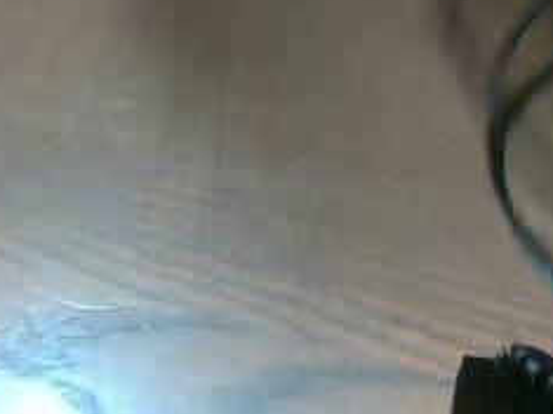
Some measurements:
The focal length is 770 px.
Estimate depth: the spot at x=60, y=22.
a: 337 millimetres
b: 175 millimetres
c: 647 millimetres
a
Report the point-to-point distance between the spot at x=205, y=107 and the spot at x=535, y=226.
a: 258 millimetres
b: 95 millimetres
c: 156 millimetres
c
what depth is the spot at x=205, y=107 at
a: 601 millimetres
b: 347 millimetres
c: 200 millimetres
b
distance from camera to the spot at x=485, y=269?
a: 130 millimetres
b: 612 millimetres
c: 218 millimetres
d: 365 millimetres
d
